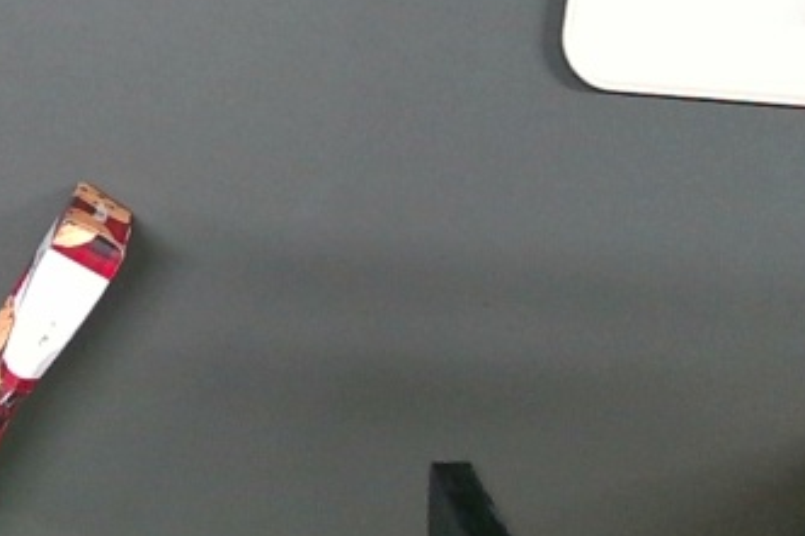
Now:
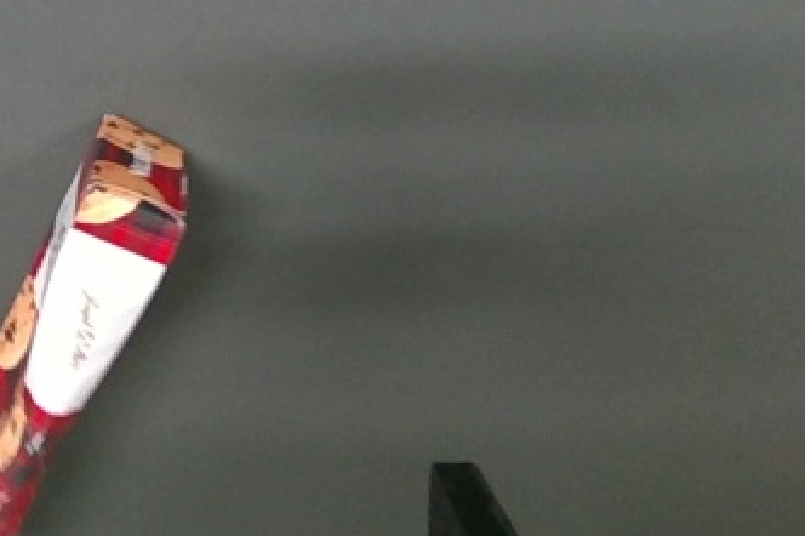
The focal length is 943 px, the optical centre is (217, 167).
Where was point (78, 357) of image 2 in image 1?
[43, 339]
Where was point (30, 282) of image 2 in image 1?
[11, 299]
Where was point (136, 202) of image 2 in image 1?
[94, 235]
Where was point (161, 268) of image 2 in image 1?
[106, 281]
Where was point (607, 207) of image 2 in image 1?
[425, 283]
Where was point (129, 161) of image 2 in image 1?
[93, 211]
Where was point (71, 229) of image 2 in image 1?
[47, 252]
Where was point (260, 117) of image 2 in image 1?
[186, 196]
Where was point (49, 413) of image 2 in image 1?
[18, 376]
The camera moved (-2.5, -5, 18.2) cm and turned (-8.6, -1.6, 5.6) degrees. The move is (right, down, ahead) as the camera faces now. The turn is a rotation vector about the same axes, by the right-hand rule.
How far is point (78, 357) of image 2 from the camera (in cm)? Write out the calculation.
In image 1: (43, 339)
Lens distortion: small
Corrected for the turn = (43, 339) rotated by (8.6, 1.6, -5.6) degrees = (83, 210)
Disparity in y = 210 − 357 = -147 px
Pixels from centre = 210 − 167 = 43 px
Depth = (focal length × move down − pixels from centre × move ahead) / disparity = (943 × (-5) − 43 × 18.2) / (-147) = (-4715 − 782.6) / (-147) = -5497.6 / (-147) = 37.4 cm
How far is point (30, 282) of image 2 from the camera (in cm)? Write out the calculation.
In image 1: (11, 299)
Lens distortion: small
Corrected for the turn = (11, 299) rotated by (8.6, 1.6, -5.6) degrees = (47, 174)
Disparity in y = 174 − 282 = -108 px
Pixels from centre = 174 − 167 = 7 px
Depth = (focal length × move down − pixels from centre × move ahead) / disparity = (943 × (-5) − 7 × 18.2) / (-108) = (-4715 − 127.4) / (-108) = -4842.4 / (-108) = 44.8 cm
